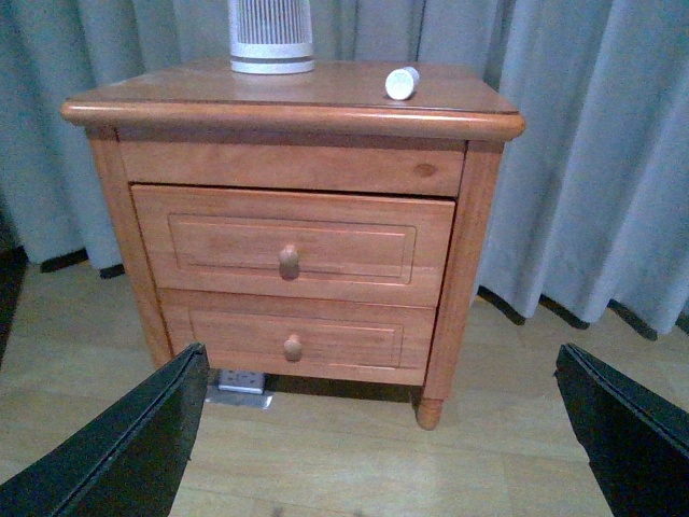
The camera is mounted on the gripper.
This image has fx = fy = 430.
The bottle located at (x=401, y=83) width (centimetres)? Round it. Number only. 3
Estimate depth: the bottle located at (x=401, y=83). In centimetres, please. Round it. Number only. 44
